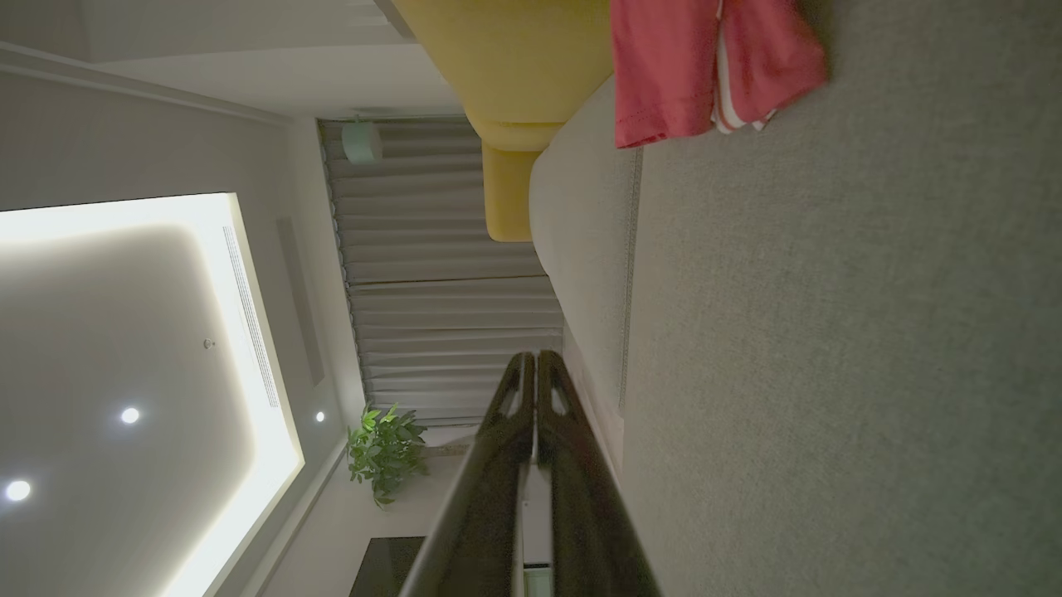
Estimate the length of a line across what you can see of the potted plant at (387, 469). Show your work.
Real size ≈ 67.7 cm
Endpoints: (384, 415), (389, 502)
Size in pixels = sqrt((389 - 384)^2 + (502 - 415)^2) = 87 px
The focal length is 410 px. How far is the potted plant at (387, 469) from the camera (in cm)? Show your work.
Depth = focal length * real size / size in pixels = 410 * 67.7 / 87 = 319.0 cm
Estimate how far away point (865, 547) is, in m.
0.136
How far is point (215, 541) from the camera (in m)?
2.200
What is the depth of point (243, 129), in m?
2.626
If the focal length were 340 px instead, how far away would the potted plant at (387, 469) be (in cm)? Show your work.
Depth = focal length * real size / size in pixels = 340 * 67.7 / 87 = 264.6 cm
